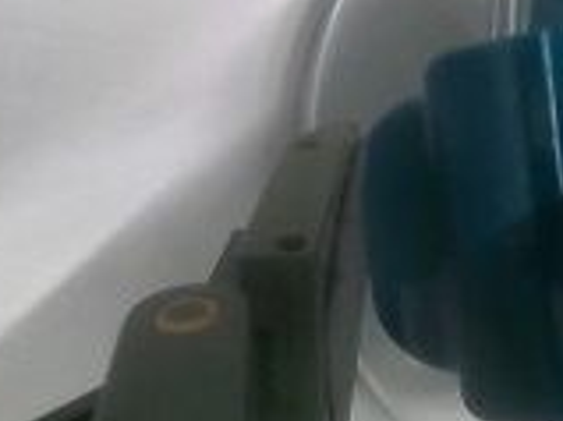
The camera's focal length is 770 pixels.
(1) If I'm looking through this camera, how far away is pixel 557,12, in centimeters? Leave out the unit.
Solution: 9.1
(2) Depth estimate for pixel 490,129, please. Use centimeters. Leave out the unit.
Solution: 9.1
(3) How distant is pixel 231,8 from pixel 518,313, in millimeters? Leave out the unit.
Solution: 81
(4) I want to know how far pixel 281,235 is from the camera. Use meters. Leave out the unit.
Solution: 0.078
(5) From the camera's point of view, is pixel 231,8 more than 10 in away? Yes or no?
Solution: No.
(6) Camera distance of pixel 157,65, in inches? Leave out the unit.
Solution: 5.2
